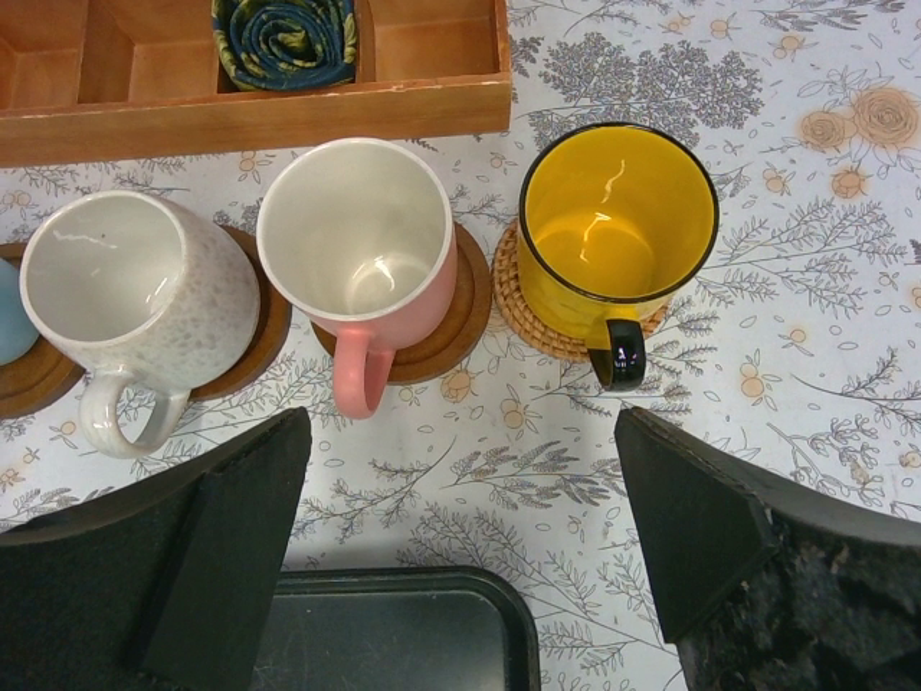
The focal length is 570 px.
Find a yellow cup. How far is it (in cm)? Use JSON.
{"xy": [619, 212], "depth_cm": 32.3}
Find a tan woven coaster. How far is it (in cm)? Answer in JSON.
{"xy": [525, 324], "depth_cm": 32.9}
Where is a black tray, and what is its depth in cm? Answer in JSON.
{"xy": [400, 629], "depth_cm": 29.9}
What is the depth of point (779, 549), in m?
0.07
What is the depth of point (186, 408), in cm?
33.1
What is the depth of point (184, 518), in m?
0.09
